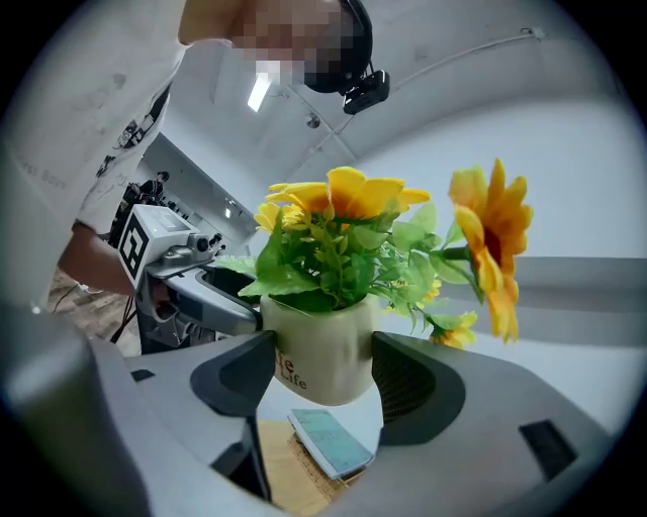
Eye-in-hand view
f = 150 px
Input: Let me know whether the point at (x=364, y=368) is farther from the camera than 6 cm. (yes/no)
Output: Yes
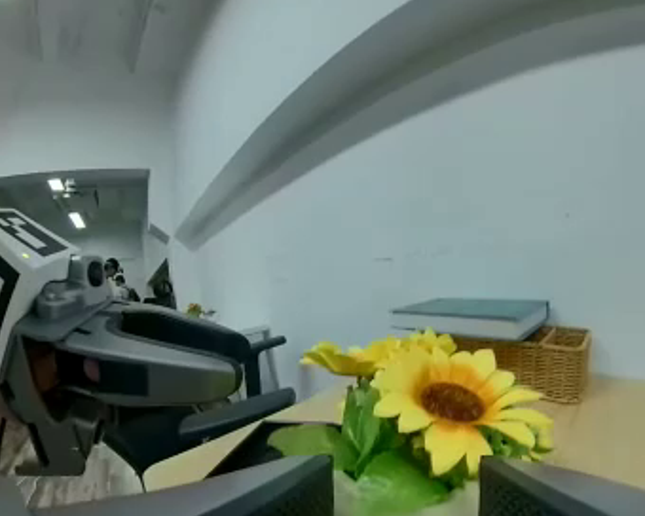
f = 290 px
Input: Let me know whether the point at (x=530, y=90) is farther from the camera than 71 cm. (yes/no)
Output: No
